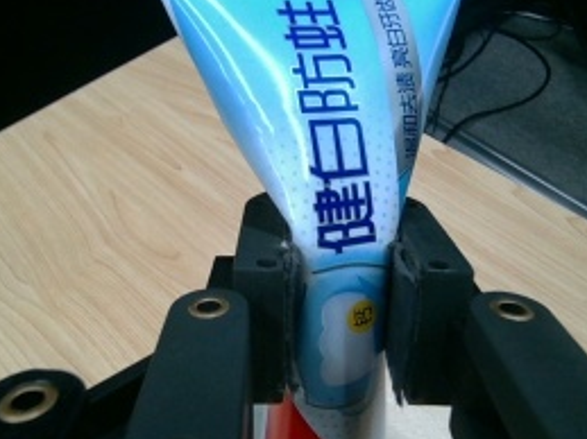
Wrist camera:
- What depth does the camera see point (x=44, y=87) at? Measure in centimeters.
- About 69.9 cm
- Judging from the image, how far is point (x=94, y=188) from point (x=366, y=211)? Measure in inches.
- About 15.0 in
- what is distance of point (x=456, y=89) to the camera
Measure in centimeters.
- About 152.4 cm
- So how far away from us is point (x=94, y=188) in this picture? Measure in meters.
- About 0.421 m
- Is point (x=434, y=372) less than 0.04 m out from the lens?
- No
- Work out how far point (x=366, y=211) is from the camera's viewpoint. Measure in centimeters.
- About 8.8 cm
